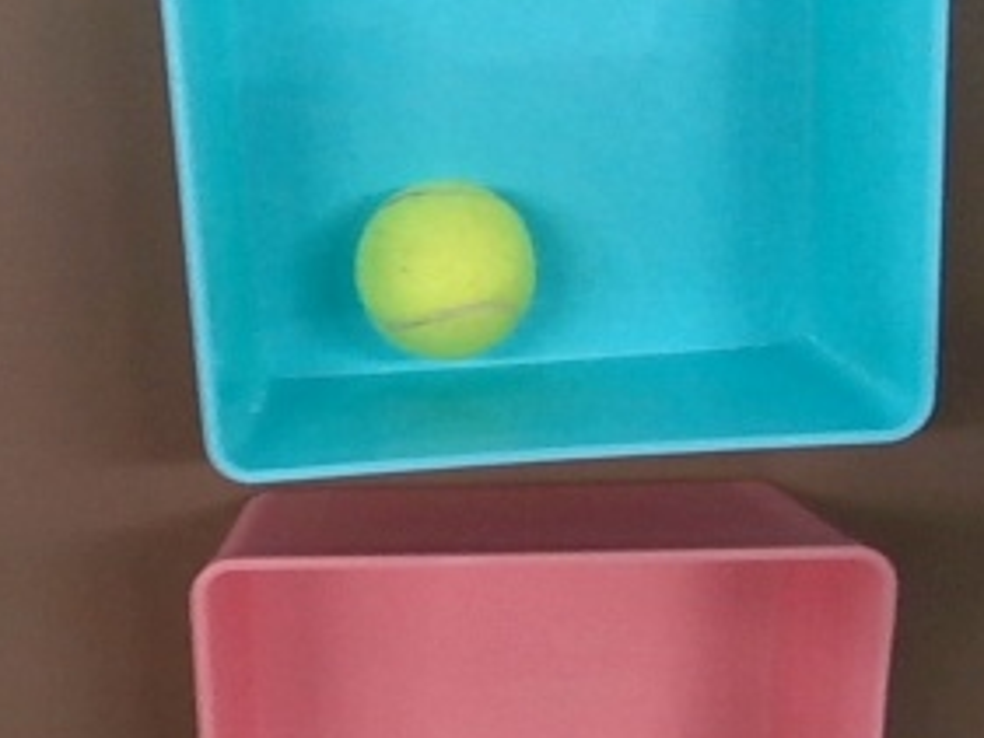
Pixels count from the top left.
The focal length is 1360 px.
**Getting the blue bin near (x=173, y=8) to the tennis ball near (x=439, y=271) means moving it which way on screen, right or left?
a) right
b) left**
a

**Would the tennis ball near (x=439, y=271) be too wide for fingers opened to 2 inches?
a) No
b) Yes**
b

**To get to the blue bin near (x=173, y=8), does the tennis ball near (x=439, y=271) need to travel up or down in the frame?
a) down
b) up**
b

